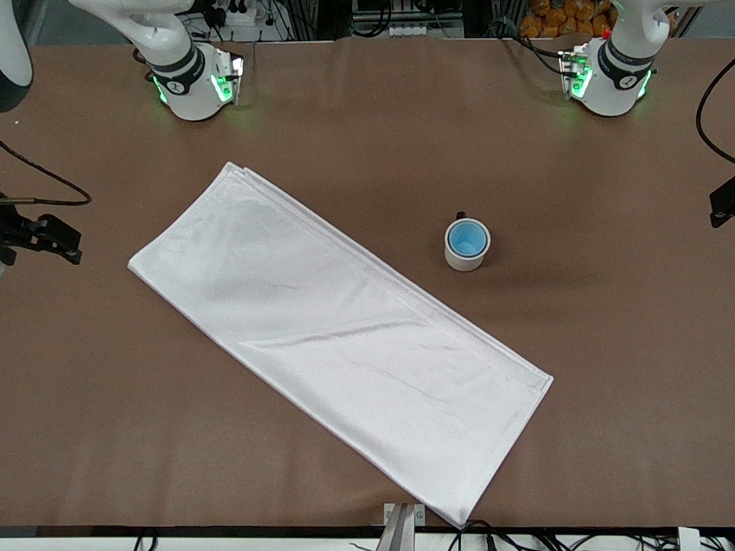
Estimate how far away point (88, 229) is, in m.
1.173
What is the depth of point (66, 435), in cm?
101.6
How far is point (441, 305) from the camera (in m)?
1.084
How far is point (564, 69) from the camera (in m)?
1.277
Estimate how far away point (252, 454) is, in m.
1.002
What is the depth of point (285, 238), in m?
1.157
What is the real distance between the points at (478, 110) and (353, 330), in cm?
63.8
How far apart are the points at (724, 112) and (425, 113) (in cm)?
74.6
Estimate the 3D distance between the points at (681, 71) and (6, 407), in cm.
175.2
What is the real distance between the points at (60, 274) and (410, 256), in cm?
79.2
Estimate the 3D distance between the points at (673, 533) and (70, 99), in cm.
169.1
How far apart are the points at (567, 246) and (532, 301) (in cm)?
15.9
